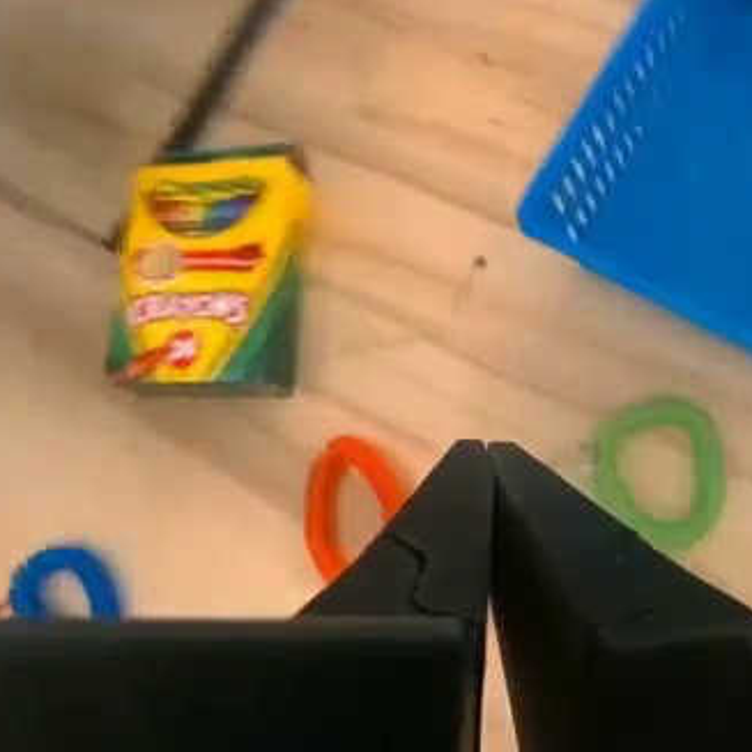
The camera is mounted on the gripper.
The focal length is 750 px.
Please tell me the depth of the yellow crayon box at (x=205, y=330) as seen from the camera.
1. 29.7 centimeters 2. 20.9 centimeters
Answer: 1
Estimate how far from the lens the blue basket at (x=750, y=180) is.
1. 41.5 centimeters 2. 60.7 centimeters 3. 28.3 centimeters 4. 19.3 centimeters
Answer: 3
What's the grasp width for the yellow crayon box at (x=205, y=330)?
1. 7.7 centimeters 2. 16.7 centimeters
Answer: 1
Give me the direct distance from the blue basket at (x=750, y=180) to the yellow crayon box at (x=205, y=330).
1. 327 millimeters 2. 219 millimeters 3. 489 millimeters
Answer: 2
